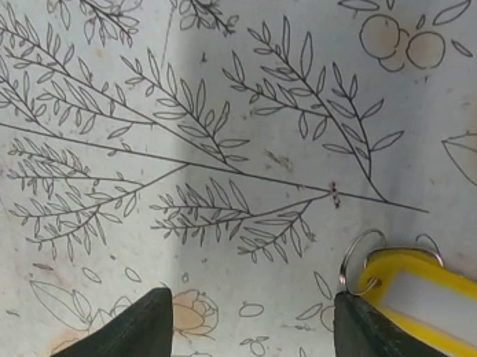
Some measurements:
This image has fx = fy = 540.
(1) To grab the yellow-tagged key at (450,313), should the gripper move toward the left or right side of the image?
Solution: right
(2) Would swinging the camera left bring the yellow-tagged key at (450,313) closer to the middle of the image?
Solution: no
